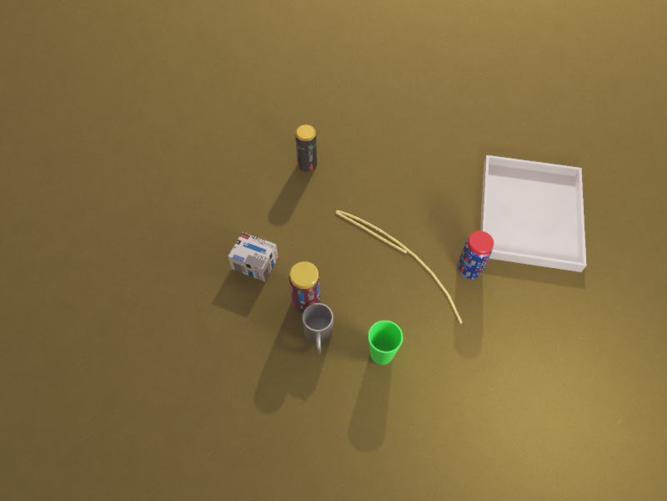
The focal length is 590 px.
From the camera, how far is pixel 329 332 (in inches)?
51.36

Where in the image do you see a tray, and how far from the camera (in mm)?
[534, 213], 1509 mm

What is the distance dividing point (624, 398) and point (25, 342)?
4.395ft

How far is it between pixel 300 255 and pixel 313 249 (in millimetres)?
36

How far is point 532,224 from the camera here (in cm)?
149.3

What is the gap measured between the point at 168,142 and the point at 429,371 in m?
0.94

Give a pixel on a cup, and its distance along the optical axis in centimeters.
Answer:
[384,341], 131.6 centimeters

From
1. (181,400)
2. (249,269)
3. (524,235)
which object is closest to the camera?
(181,400)

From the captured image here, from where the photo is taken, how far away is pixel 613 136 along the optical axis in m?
1.64

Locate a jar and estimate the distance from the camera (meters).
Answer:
(475,254), 1.320 meters

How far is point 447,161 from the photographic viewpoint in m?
1.60

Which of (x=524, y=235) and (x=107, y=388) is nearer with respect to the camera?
(x=107, y=388)

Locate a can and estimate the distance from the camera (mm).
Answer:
(306, 148), 1487 mm

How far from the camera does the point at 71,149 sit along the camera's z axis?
161.4cm

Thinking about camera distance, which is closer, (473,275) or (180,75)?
(473,275)

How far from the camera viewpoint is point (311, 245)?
146.3 cm

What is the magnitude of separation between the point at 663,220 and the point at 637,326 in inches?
12.73

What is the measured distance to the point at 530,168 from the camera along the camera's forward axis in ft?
5.16

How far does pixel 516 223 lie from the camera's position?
149.4 cm

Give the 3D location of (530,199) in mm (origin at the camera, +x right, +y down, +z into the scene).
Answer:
(516, -134, 1532)

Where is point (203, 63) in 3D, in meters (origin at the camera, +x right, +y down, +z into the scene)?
(-0.395, -0.571, 1.784)
